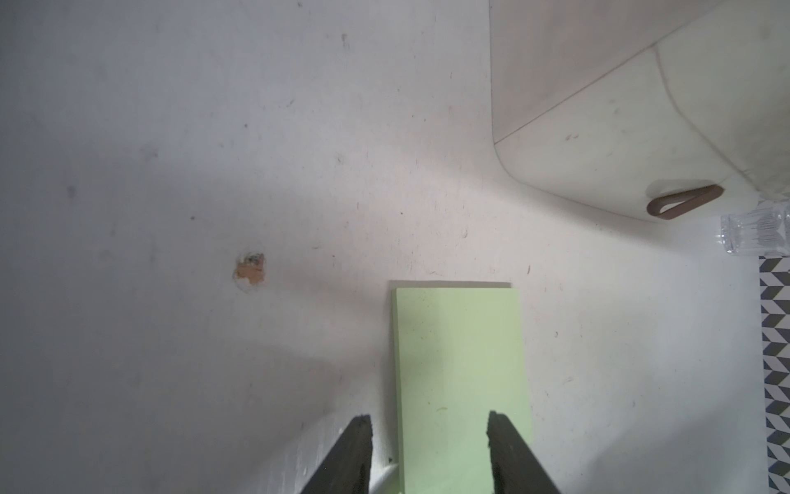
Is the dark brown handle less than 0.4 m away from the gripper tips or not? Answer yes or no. Yes.
